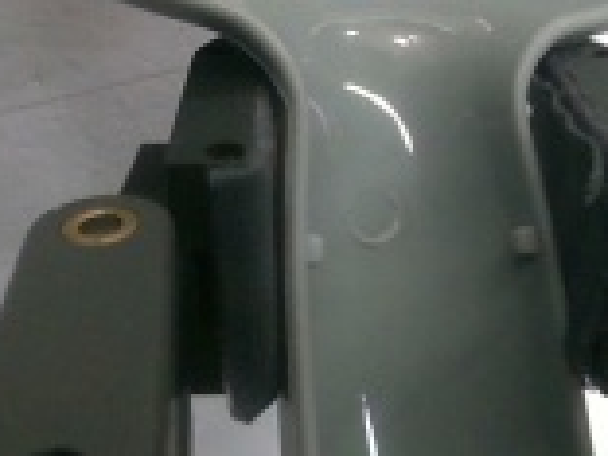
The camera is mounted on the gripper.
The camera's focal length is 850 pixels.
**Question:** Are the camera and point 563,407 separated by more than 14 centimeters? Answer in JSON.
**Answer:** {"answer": false}

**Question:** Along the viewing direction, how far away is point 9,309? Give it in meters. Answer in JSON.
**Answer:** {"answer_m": 0.07}

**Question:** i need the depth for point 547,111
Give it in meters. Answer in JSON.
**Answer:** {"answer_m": 0.10}

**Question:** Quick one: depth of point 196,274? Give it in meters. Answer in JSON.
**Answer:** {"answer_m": 0.08}

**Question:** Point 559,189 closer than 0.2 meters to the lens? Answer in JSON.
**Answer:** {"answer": true}

